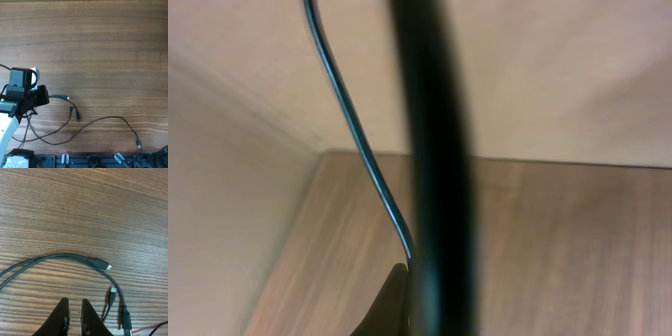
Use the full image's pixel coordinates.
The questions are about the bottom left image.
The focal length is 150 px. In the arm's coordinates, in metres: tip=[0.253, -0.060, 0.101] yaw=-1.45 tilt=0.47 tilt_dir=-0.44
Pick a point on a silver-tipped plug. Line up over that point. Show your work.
Silver-tipped plug: pixel (112, 291)
Where the gripper would land: (53, 271)
Error right in the image ≈ 0.089 m
Error up in the image ≈ -0.035 m
Image right, in the arm's axes = (cos(yaw), sin(yaw)) = (cos(-1.45), sin(-1.45)) = (0.121, -0.993)
Image up, in the arm's axes = (-sin(yaw), cos(yaw)) = (0.993, 0.121)
Move = error right × image right + error up × image up = 0.089 × (0.121, -0.993) + (-0.035) × (0.993, 0.121) = (-0.024, -0.093) m
Target = tip + move = (0.253, -0.060) + (-0.024, -0.093) = (0.229, -0.153) m
Distance to move = √((-0.024)² + (-0.093)²) = 0.096 m
Lined up already (within 0.02 m)? 0.096 ≥ 0.02, so no
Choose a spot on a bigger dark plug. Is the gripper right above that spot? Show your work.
Bigger dark plug: pixel (126, 320)
Where the gripper would land: (53, 271)
Error right in the image ≈ 0.112 m
Error up in the image ≈ -0.082 m
Image right, in the arm's axes = (cos(yaw), sin(yaw)) = (cos(-1.45), sin(-1.45)) = (0.121, -0.993)
Image up, in the arm's axes = (-sin(yaw), cos(yaw)) = (0.993, 0.121)
Move = error right × image right + error up × image up = 0.112 × (0.121, -0.993) + (-0.082) × (0.993, 0.121) = (-0.068, -0.121) m
Target = tip + move = (0.253, -0.060) + (-0.068, -0.121) = (0.185, -0.181) m
Distance to move = √((-0.068)² + (-0.121)²) = 0.139 m
Lined up (within 0.02 m)? 0.139 ≥ 0.02, so no
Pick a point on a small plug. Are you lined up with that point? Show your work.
Small plug: pixel (105, 265)
Where the gripper would land: (53, 271)
Error right in the image ≈ 0.072 m
Error up in the image ≈ 0.007 m
Image right, in the arm's axes = (cos(yaw), sin(yaw)) = (cos(-1.45), sin(-1.45)) = (0.121, -0.993)
Image up, in the arm's axes = (-sin(yaw), cos(yaw)) = (0.993, 0.121)
Move = error right × image right + error up × image up = 0.072 × (0.121, -0.993) + 0.007 × (0.993, 0.121) = (0.016, -0.071) m
Target = tip + move = (0.253, -0.060) + (0.016, -0.071) = (0.269, -0.131) m
Distance to move = √(0.016² + (-0.071)²) = 0.073 m
Lined up (within 0.02 m)? 0.073 ≥ 0.02, so no
